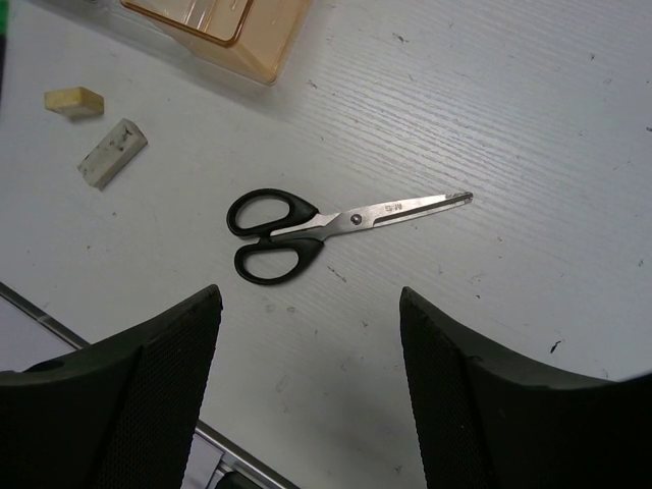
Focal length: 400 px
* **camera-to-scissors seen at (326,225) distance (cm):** 26
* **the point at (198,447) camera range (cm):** 28
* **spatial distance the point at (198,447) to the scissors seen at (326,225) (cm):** 18
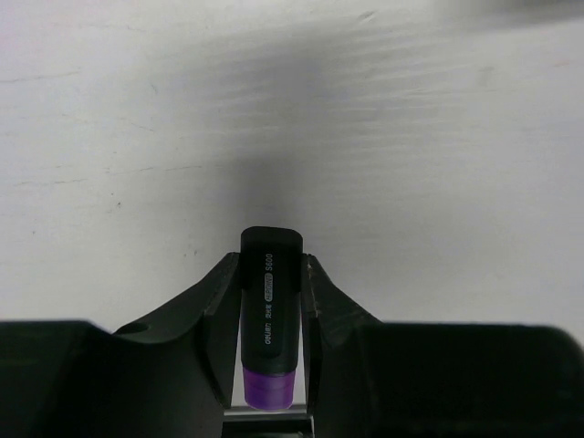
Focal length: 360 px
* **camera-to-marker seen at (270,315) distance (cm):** 14
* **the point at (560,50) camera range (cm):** 13
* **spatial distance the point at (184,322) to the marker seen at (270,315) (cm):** 7
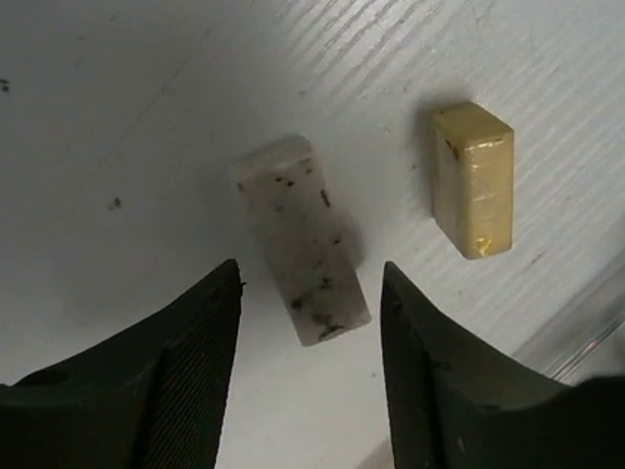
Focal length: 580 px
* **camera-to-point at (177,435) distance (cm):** 9
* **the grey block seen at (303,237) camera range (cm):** 14
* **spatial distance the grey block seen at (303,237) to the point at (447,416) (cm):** 8
